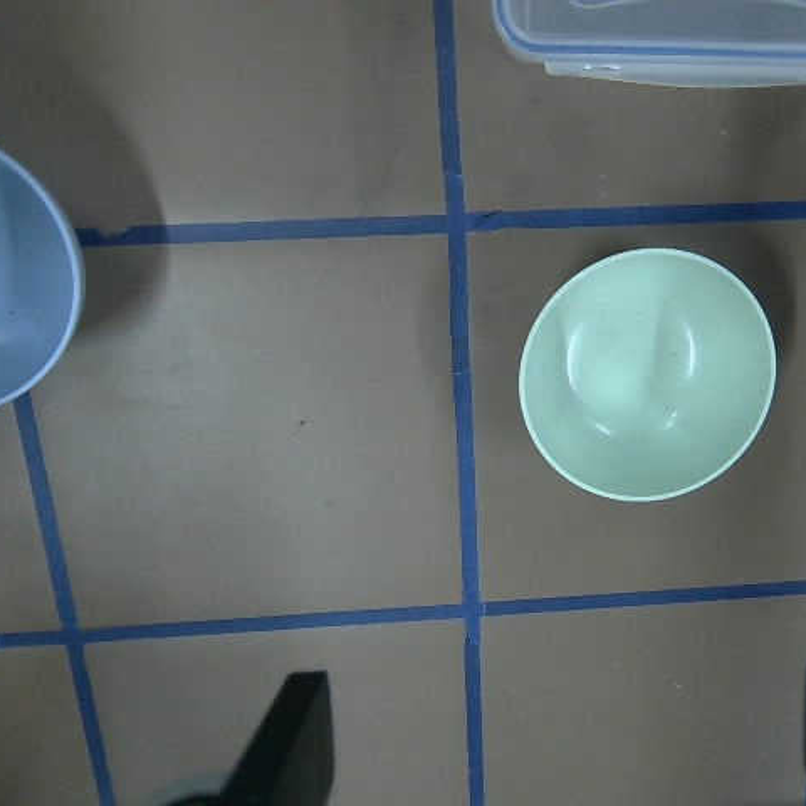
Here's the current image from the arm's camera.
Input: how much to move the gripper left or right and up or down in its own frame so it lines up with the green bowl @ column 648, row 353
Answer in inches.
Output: right 2.8, up 2.1
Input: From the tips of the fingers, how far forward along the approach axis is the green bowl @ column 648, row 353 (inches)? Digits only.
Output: 11.8
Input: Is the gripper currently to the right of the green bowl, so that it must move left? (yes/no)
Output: no
